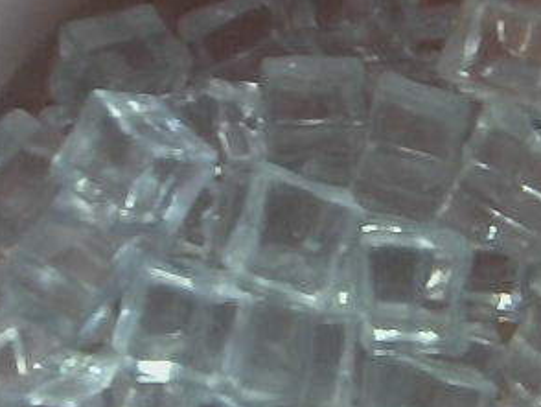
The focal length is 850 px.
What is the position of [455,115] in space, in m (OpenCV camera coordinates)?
(0.039, -0.019, 0.185)

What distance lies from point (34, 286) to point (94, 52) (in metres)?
0.052

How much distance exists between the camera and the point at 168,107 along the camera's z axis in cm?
18.2

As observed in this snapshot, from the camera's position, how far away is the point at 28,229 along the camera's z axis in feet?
0.585

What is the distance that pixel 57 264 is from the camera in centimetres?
17.8

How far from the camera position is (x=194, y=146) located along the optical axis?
0.177 m

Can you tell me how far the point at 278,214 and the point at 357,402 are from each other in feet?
0.141

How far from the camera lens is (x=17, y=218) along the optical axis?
0.179m

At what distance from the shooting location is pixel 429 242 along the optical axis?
0.186 m

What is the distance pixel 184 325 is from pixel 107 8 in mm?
70

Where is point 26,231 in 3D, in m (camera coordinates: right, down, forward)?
(-0.052, 0.006, 0.178)

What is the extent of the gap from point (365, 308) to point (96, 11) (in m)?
0.085

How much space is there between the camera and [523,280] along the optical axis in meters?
0.190

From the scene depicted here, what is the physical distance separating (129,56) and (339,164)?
5.2 centimetres

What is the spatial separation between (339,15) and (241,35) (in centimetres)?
2.2

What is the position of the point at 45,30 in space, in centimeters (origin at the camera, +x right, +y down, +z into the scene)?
(-4.7, -3.6, 17.1)

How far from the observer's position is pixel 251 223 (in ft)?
0.584

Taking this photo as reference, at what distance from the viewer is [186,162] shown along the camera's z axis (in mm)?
173
